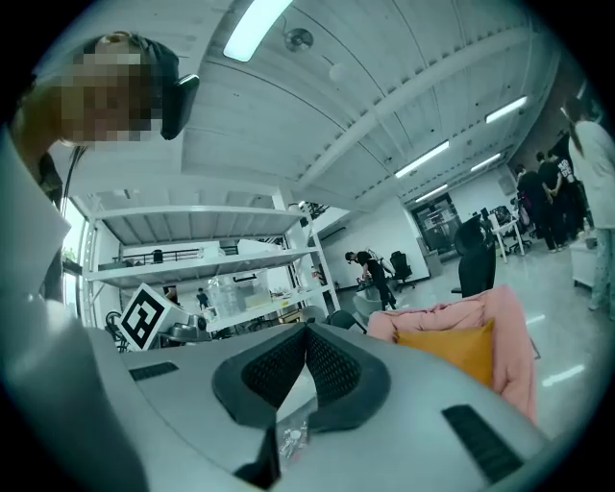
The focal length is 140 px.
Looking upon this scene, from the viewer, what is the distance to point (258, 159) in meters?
1.84

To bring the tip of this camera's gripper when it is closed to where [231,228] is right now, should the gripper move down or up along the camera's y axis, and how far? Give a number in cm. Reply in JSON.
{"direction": "up", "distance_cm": 29.5}

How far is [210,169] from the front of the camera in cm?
158.2

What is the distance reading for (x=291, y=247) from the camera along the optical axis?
80.09 inches

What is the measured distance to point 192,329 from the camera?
145 mm

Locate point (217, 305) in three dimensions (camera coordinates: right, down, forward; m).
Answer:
(-0.631, 0.378, 0.897)

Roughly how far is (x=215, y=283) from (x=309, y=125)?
2.07 metres

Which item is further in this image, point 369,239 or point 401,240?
point 369,239

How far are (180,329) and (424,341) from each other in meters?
0.73

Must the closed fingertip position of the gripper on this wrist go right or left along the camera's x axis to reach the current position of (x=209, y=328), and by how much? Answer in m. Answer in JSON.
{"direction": "left", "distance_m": 0.600}

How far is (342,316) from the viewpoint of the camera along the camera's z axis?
3.991 ft

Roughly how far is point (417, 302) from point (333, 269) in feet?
11.03

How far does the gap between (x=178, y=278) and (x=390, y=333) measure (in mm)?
1618

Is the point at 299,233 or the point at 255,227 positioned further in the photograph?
the point at 299,233

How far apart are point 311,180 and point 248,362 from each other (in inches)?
106.23

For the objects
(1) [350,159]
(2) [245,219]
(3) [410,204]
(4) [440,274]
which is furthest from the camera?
(3) [410,204]

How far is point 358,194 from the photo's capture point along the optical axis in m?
3.75

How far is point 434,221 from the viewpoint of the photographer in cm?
394.5

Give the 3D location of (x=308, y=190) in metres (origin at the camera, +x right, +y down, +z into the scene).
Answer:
(0.034, -1.221, 2.786)

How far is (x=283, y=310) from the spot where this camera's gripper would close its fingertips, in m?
3.66

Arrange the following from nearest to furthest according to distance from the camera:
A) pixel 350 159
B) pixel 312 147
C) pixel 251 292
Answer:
pixel 251 292 → pixel 312 147 → pixel 350 159

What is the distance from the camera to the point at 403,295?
3.30 meters

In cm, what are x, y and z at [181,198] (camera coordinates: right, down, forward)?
(-208.3, -87.9, 187.6)

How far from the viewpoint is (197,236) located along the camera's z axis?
4.293 feet

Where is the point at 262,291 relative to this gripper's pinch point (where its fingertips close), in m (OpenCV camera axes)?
(-0.340, 0.261, 0.982)

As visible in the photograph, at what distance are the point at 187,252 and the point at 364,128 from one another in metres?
5.47

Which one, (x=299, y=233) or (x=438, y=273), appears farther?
(x=438, y=273)
